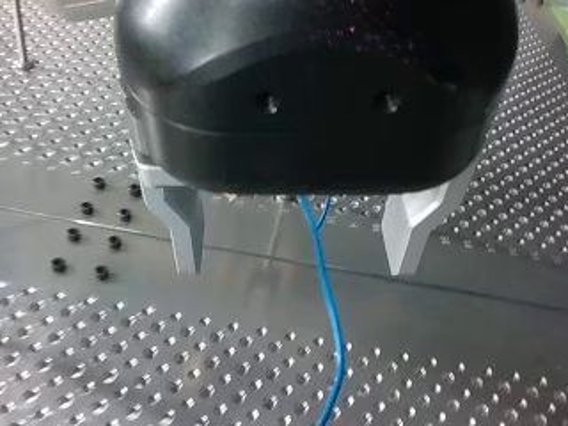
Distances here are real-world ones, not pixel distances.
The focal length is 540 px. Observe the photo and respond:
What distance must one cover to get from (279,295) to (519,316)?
187mm

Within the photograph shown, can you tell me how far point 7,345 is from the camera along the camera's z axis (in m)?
0.325

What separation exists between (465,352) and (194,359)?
193mm

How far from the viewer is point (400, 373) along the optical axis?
36.7cm

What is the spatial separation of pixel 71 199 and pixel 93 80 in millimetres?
180

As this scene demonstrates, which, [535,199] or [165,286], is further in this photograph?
[535,199]

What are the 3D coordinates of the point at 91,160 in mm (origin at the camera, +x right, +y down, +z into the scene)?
(-167, -46, 462)

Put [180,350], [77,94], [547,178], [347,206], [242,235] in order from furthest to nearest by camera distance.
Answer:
1. [547,178]
2. [77,94]
3. [347,206]
4. [242,235]
5. [180,350]

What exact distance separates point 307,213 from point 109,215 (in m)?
0.164

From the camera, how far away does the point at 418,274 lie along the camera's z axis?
1.437 ft

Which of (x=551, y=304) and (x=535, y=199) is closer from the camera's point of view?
(x=551, y=304)

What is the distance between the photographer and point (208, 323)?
0.365 metres

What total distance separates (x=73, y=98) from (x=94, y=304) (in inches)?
9.90

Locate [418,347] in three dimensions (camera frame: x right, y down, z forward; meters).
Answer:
(0.094, 0.095, 0.386)

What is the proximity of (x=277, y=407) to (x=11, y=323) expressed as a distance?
177 millimetres

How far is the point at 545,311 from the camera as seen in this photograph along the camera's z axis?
0.436 metres

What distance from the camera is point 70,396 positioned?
1.020 ft

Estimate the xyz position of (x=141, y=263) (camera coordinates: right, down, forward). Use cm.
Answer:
(-10.5, 3.7, 39.2)

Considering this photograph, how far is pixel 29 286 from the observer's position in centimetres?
35.9

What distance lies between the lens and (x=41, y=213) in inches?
16.05

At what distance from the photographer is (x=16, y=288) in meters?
0.356

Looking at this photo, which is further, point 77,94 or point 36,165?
point 77,94

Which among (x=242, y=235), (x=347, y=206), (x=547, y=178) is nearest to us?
(x=242, y=235)
